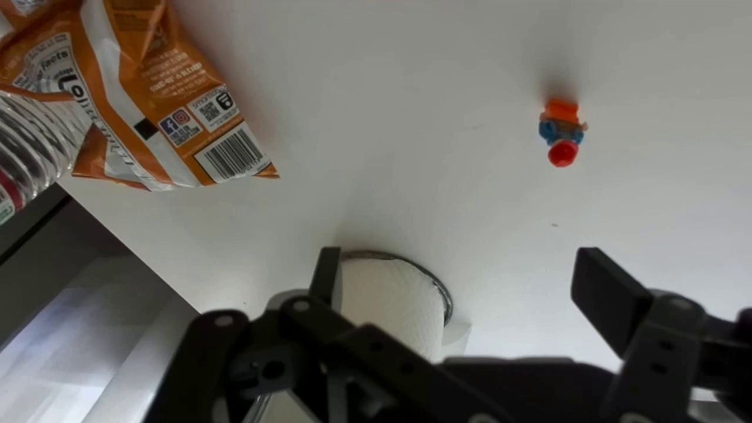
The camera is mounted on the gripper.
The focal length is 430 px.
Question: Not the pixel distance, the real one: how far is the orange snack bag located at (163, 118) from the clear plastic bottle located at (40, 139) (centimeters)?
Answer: 7.6 centimetres

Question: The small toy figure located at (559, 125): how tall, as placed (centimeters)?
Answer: 4.2 centimetres

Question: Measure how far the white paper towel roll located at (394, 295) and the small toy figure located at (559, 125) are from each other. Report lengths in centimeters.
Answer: 17.9 centimetres

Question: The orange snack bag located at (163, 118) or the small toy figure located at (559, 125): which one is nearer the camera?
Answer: The small toy figure

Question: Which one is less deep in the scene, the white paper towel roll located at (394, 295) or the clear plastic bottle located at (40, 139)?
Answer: The clear plastic bottle

